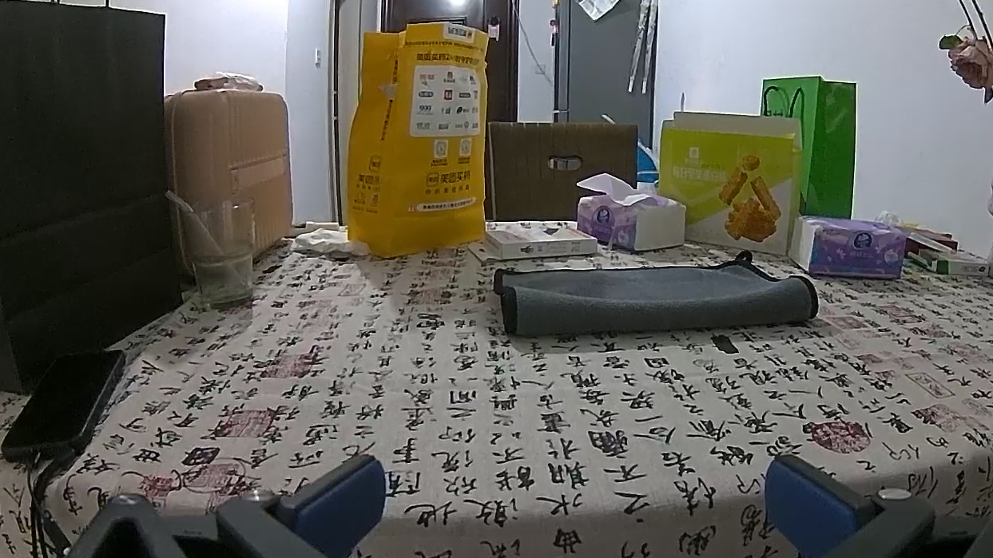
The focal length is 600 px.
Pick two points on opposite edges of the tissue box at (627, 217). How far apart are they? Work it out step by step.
True span ≈ 15.7 cm
Edges: (581, 198), (683, 240)
Span in pixels = sqrt((683 - 581)^2 + (240 - 198)^2) = 110 px
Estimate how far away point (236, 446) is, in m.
0.304
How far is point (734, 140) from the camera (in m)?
0.791
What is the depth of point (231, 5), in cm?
236.3
